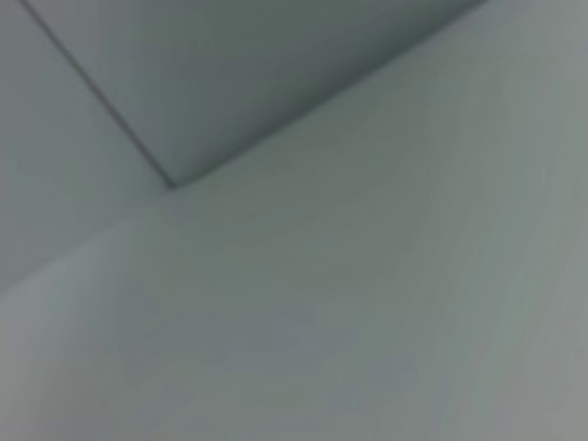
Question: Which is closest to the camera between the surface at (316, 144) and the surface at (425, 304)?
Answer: The surface at (425, 304)

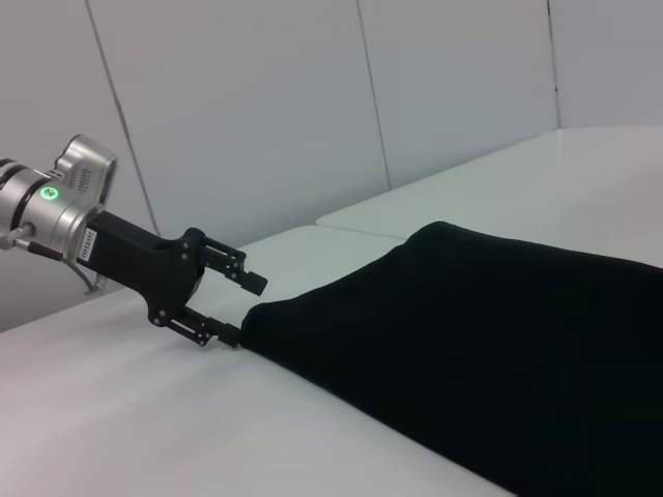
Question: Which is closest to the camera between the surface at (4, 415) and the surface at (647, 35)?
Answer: The surface at (4, 415)

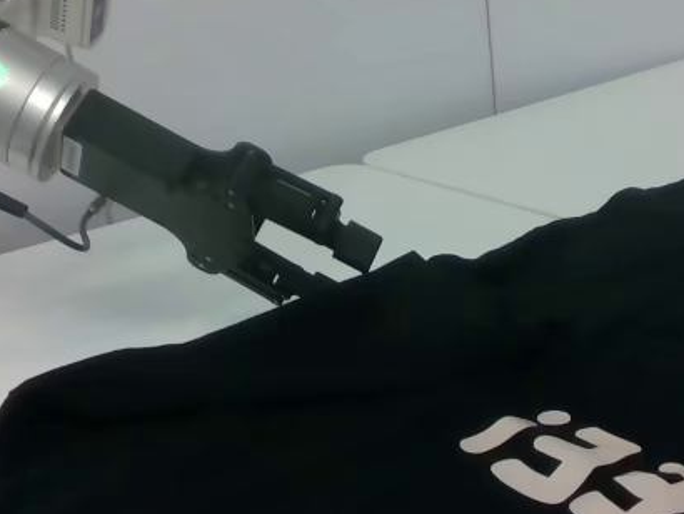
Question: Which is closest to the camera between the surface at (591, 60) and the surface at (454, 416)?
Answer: The surface at (454, 416)

